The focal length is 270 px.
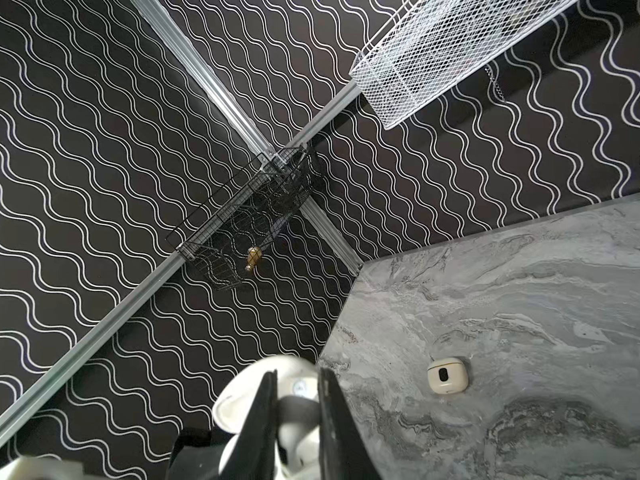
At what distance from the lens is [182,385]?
20.07 inches

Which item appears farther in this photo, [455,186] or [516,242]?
[455,186]

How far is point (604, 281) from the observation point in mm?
388

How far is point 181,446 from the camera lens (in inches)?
6.38

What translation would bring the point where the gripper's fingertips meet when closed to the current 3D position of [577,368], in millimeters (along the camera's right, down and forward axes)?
(303, 90, 244)

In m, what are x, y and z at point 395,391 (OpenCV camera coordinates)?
(0.123, 0.235, 0.464)

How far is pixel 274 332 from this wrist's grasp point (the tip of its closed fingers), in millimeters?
606

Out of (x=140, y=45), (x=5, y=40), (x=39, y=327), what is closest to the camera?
(x=39, y=327)

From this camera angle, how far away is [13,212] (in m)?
0.394

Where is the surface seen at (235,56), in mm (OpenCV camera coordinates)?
(-213, -430, 642)

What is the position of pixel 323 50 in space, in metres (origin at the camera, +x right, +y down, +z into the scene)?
(0.004, -0.369, 0.547)

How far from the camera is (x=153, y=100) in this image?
1.944 feet

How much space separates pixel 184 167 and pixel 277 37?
34.3 cm

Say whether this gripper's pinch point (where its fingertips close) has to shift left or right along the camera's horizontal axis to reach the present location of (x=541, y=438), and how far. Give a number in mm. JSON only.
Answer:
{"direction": "right", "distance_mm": 245}

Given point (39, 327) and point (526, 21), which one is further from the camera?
point (39, 327)

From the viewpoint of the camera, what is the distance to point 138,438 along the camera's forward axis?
449mm

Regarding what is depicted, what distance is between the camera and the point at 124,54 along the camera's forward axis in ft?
1.868

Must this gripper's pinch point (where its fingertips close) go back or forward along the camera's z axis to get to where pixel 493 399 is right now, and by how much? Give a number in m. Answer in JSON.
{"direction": "forward", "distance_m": 0.273}

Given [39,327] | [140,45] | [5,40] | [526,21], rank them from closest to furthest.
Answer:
[526,21], [39,327], [5,40], [140,45]

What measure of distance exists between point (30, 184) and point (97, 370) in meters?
0.321

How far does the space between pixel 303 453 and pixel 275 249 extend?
2.203 feet

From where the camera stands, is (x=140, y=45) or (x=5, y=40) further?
(x=140, y=45)

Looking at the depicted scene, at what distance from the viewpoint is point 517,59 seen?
437 millimetres

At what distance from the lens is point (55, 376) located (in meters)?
0.380

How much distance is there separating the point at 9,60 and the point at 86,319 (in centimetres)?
46.1

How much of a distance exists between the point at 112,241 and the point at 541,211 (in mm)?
828

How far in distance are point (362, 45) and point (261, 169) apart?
1.199 feet
